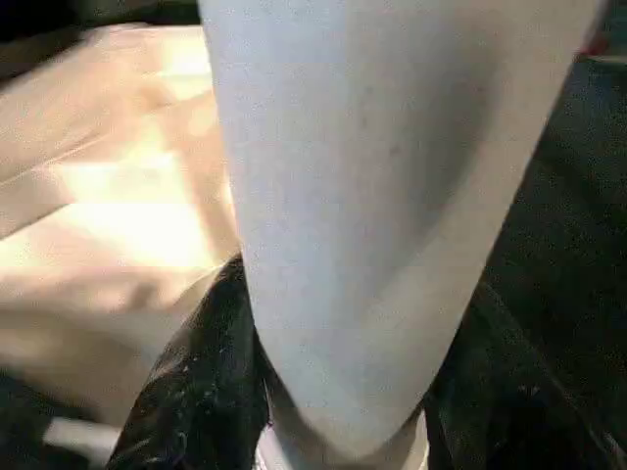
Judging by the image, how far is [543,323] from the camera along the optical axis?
0.22 m

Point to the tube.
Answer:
(382, 196)
